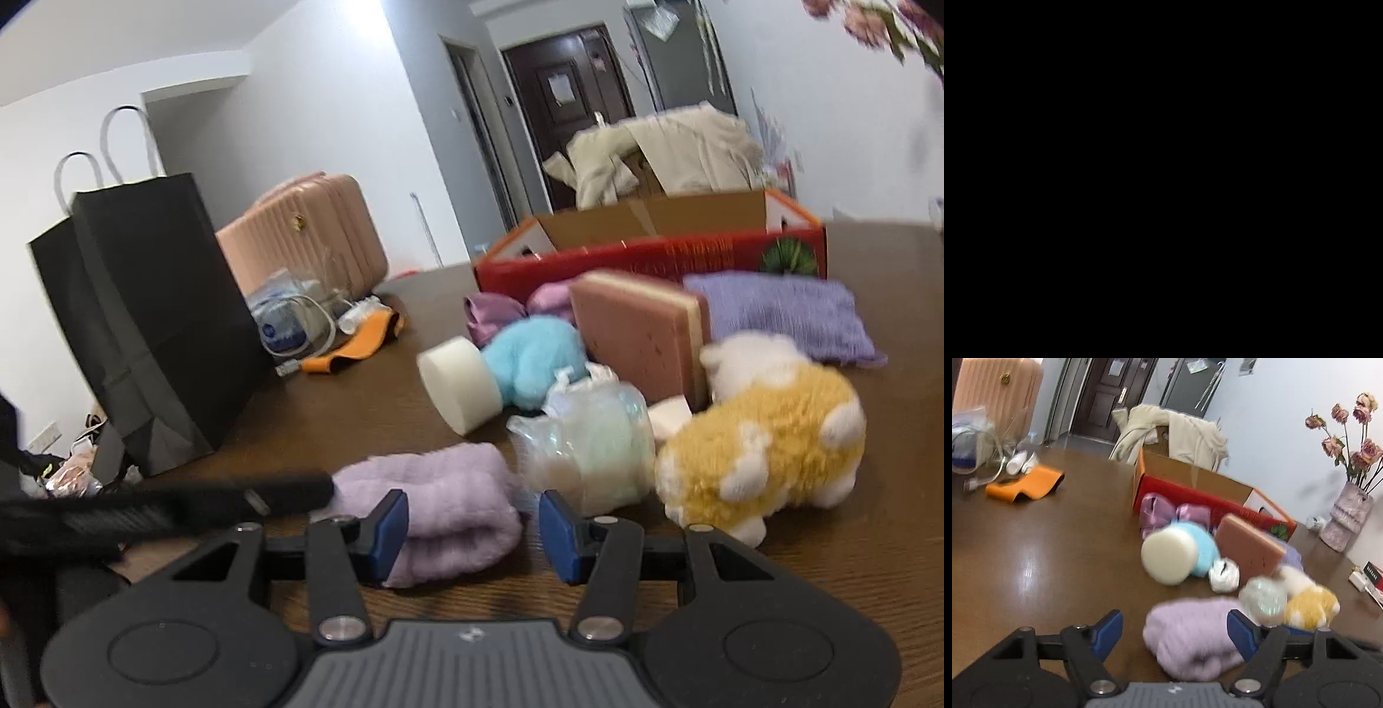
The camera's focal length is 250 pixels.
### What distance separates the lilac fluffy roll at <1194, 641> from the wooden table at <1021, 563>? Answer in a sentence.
The direct distance between the lilac fluffy roll at <1194, 641> and the wooden table at <1021, 563> works out to 19.0 centimeters.

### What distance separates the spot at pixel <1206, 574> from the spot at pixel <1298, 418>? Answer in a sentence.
The direct distance between the spot at pixel <1206, 574> and the spot at pixel <1298, 418> works out to 133.2 centimeters.

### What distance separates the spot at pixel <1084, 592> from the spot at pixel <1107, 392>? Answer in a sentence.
The direct distance between the spot at pixel <1084, 592> and the spot at pixel <1107, 392> works out to 478.4 centimeters.

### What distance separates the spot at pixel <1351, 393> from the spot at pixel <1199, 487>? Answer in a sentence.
The direct distance between the spot at pixel <1351, 393> and the spot at pixel <1199, 487> works out to 97.1 centimeters.

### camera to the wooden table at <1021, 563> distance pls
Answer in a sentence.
Relative to the camera, the wooden table at <1021, 563> sits at a depth of 22.8 centimeters.

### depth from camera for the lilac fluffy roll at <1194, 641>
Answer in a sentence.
The camera is separated from the lilac fluffy roll at <1194, 641> by 16.9 centimeters.

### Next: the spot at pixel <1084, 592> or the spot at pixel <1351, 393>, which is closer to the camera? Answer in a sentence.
Of the spot at pixel <1084, 592> and the spot at pixel <1351, 393>, the lower depth value goes to the spot at pixel <1084, 592>.

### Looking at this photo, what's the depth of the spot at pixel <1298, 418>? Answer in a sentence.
The range from the camera to the spot at pixel <1298, 418> is 118.3 centimeters.

